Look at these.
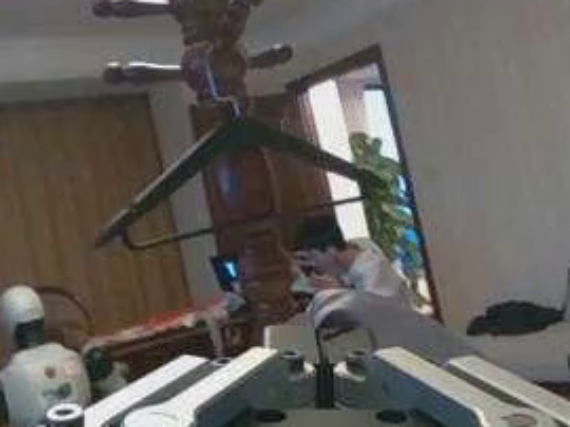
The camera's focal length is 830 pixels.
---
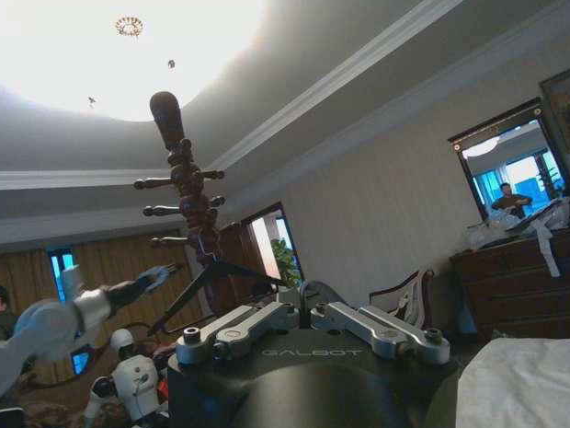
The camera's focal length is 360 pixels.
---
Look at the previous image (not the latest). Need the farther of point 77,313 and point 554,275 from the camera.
Point 77,313.
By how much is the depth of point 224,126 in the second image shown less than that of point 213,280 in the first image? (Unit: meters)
1.96 meters.
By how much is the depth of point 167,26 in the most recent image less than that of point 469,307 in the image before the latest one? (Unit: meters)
2.83 meters.
